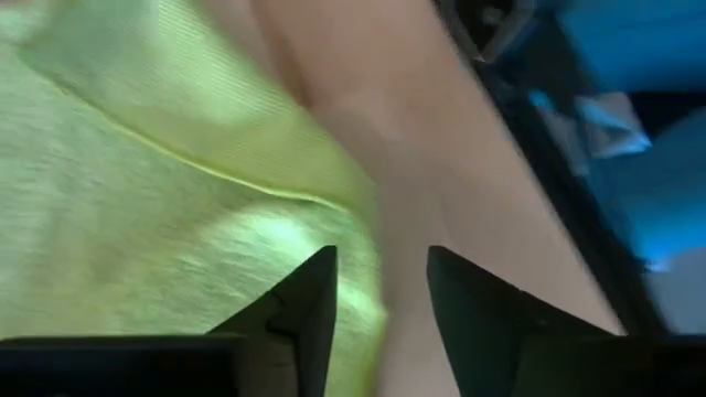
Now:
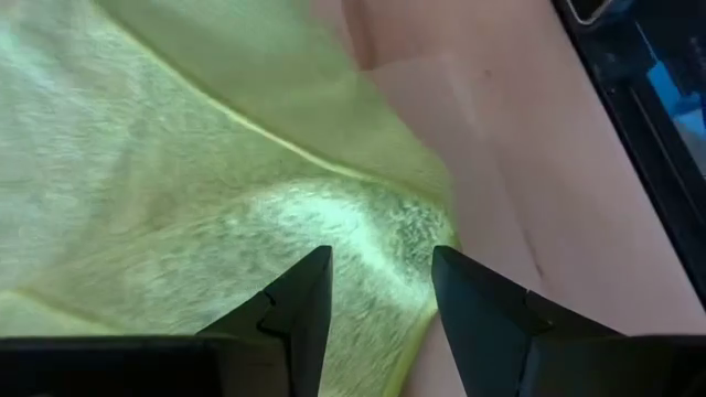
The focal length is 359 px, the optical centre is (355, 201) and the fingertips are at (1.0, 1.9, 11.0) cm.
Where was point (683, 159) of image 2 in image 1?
[560, 160]
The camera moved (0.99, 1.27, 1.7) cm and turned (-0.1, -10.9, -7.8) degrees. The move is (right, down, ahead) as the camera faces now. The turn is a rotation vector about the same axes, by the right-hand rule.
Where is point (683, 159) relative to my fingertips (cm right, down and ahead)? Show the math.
Same point in image 1: (560, 160)
Lens distortion: small
Without the rotation = (560, 160) rotated by (0.1, 10.9, 7.8) degrees = (667, 191)
Disparity in y = 191 - 159 = 32 px
Pixels from centre = 191 - 201 = -10 px
Depth = (focal length · move down - pixels from centre · move ahead) / disparity = (359 · 1.27 - (-10) · 1.7) / 32 = (455.93 - (-17)) / 32 = 472.93 / 32 = 14.8 cm
Right of the camera ≈ 13.7 cm
Down from the camera ≈ -1.8 cm
Offset = (right, down, depth) - fingertips = (13.7, -1.8, 14.8) - (1.0, 1.9, 11.0) = (12.7, -3.7, 3.8) cm
Would closing now pinch that exact spot? no
